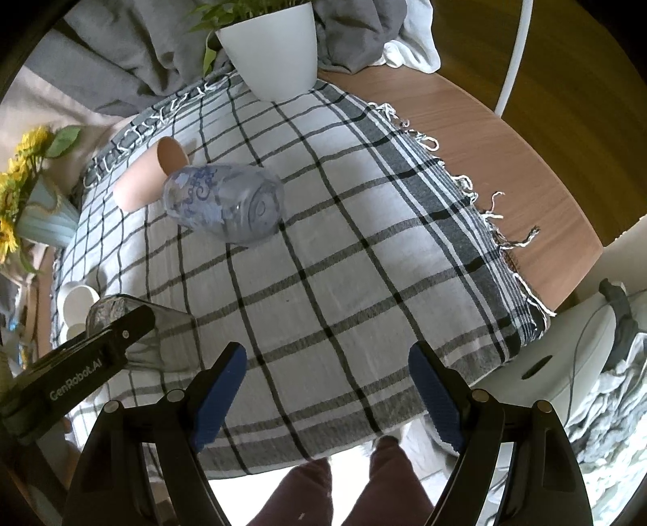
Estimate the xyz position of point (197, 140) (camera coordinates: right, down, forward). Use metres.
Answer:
(-0.205, -0.217, 0.311)

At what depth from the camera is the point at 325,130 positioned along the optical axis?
0.266 m

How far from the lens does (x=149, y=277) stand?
23.8cm

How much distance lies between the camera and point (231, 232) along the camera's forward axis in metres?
0.183

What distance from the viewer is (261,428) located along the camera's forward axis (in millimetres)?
171

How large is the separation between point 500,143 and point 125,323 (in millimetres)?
432

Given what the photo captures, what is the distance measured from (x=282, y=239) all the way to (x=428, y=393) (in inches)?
7.08

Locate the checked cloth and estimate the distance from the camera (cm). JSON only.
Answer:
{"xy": [344, 263], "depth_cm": 20.7}

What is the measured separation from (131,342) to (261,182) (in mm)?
148

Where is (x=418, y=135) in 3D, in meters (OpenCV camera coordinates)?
(0.106, -0.164, 0.240)

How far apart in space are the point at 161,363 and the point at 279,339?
101 mm

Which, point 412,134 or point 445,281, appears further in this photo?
point 412,134

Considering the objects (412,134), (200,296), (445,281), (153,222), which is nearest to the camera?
(445,281)

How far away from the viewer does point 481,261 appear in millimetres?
185

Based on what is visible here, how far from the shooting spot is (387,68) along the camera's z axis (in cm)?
32.3

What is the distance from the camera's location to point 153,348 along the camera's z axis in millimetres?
150

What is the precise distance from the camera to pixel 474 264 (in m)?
0.187

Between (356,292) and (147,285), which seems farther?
(147,285)
